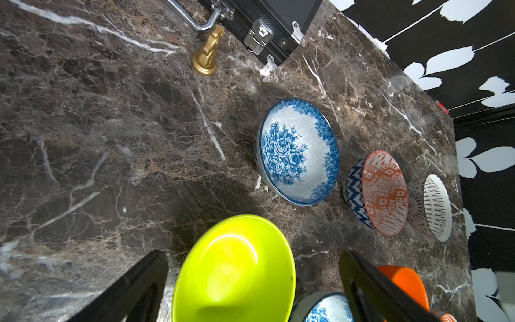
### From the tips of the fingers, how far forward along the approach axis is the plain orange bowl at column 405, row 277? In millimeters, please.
99

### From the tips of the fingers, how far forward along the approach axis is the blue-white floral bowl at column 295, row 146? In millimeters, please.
169

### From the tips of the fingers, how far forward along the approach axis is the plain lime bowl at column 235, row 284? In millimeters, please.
52

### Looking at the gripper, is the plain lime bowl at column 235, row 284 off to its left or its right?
left

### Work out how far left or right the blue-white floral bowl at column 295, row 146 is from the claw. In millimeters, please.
61 to the right

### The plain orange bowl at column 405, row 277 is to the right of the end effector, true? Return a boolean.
True

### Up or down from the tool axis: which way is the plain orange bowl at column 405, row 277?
down

